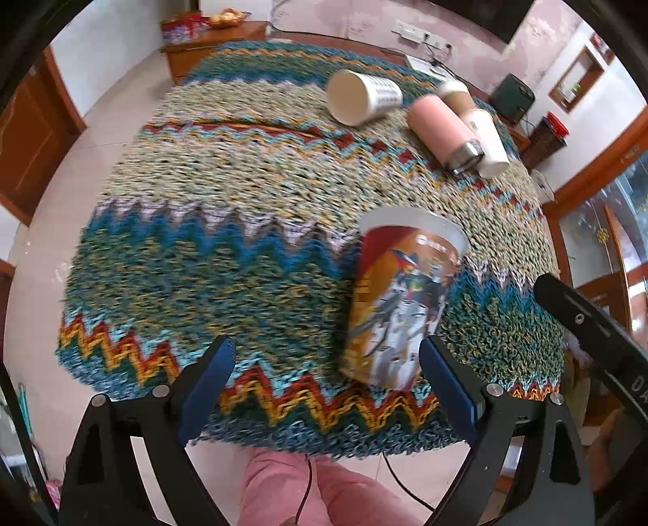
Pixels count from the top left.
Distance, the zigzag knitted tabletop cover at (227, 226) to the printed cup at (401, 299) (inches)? 6 inches
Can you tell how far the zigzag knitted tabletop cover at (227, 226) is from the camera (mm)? 215 millimeters
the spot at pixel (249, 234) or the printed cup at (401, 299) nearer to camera the printed cup at (401, 299)
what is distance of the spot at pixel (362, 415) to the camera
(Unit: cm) 18 centimeters
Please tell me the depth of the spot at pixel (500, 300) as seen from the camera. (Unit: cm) 24 centimeters
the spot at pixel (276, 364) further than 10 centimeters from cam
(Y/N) Y
